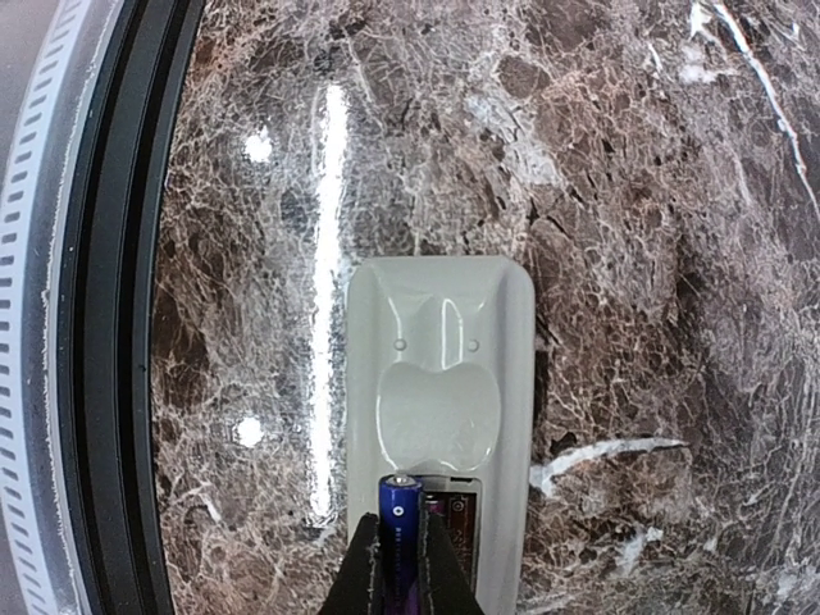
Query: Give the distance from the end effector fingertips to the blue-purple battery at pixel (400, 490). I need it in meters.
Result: Right now, the blue-purple battery at pixel (400, 490) is 0.014 m from the gripper tips.
